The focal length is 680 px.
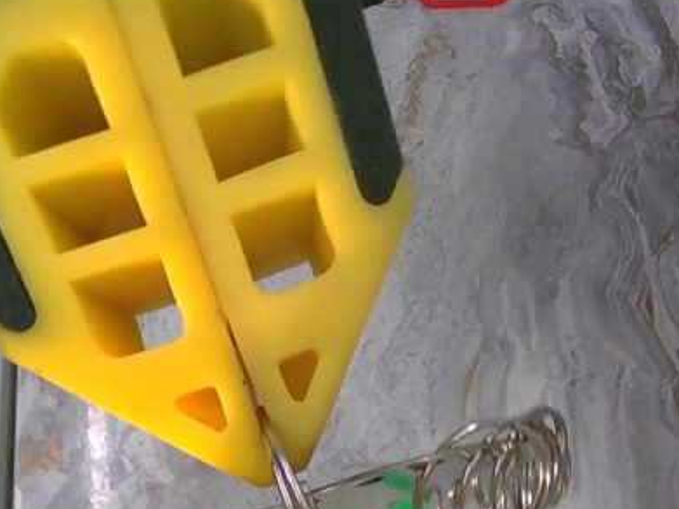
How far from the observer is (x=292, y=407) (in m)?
0.08

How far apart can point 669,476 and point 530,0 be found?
25.1 centimetres

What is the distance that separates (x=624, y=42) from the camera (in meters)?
0.36

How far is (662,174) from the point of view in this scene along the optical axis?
0.31 metres

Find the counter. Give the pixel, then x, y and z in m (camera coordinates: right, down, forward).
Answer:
(577,242), at (0.101, -0.005, 0.296)

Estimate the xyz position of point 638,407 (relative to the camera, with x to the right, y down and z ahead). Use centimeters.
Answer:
(11.3, 5.8, 25.8)

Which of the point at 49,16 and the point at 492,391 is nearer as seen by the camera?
the point at 49,16

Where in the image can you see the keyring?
[292, 504]

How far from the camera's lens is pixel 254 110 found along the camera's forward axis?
7.9cm

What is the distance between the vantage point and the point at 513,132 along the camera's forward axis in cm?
32.9

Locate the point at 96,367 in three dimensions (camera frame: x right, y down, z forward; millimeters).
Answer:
(-28, 13, 76)

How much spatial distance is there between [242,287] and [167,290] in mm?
14

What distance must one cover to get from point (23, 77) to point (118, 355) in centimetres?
3.3

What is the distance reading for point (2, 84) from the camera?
2.81 inches

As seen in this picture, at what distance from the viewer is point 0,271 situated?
0.07 meters

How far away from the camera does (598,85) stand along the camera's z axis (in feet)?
1.12

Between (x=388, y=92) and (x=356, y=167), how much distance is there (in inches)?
10.82

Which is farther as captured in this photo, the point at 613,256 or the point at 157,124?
the point at 613,256

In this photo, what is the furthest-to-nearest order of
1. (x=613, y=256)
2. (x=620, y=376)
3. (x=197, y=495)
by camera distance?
(x=613, y=256) → (x=620, y=376) → (x=197, y=495)
